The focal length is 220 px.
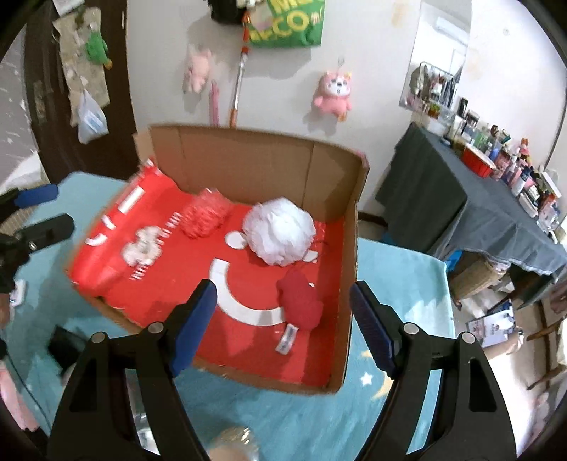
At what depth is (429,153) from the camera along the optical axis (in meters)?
0.697

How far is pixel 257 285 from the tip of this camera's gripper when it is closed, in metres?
0.154

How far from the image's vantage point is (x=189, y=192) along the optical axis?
385 millimetres

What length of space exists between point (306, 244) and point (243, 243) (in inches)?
3.77

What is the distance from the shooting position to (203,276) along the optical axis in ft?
0.896

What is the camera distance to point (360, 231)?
1.390 m

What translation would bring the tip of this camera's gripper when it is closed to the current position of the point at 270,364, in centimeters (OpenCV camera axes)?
(-1.3, 11.3, 7.5)

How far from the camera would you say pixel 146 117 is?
1253 millimetres

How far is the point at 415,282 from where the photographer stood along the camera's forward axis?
29.6cm

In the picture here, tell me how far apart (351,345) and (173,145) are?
1.298ft

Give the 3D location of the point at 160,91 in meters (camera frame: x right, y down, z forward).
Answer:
(-0.810, -0.900, 1.087)

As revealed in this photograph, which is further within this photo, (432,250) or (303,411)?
(432,250)

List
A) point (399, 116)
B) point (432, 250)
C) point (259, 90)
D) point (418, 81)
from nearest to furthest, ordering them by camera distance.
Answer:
point (432, 250), point (418, 81), point (399, 116), point (259, 90)

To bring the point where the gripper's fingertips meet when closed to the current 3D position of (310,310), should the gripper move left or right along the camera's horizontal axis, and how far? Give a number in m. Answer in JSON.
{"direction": "right", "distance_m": 0.031}

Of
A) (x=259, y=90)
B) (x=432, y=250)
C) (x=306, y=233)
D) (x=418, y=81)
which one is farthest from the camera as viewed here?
(x=259, y=90)

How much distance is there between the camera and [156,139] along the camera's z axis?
314mm

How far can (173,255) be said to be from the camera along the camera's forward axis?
0.289 meters

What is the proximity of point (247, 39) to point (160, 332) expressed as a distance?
106.0 cm

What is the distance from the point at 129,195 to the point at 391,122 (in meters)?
1.163

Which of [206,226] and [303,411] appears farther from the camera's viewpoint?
[206,226]

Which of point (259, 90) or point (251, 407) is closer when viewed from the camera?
point (251, 407)

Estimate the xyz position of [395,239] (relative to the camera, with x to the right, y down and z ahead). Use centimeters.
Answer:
(52.5, 6.2, 91.1)

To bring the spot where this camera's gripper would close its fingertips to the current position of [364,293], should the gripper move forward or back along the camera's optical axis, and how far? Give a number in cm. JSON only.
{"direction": "back", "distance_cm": 3.6}

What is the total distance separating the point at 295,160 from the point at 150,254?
247 millimetres

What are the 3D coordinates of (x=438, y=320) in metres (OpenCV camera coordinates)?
(0.238, 0.143, 0.245)

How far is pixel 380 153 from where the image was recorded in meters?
1.096

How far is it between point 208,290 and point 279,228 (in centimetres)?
17.0
